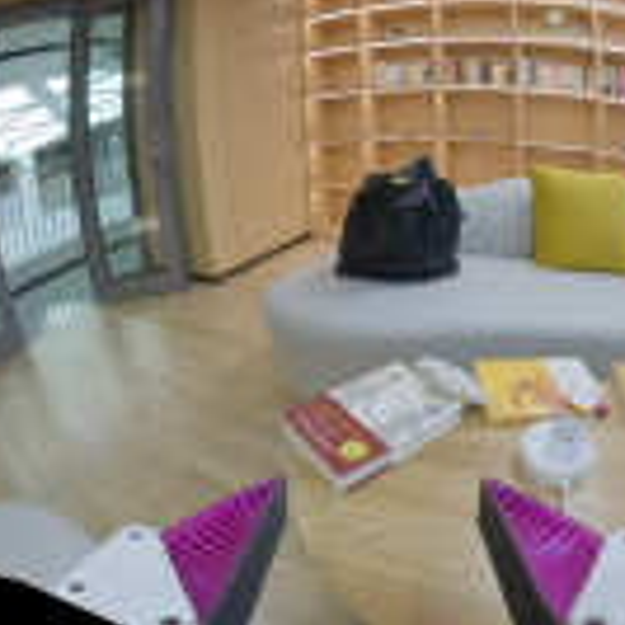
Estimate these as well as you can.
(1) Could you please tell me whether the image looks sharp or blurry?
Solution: Somewhat blurry
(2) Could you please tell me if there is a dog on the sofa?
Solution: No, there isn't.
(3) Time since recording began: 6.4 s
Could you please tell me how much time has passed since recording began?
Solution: 6.4 s
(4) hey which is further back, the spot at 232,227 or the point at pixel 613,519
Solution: The spot at 232,227.
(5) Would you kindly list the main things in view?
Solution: There is a black bag and a yellow-green cushion on a grey sofa, books and a white device on a wooden table, bookshelves, a glass door and two gripper fingers.
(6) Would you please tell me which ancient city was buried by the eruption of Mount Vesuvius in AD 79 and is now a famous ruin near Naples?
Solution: Pompeii
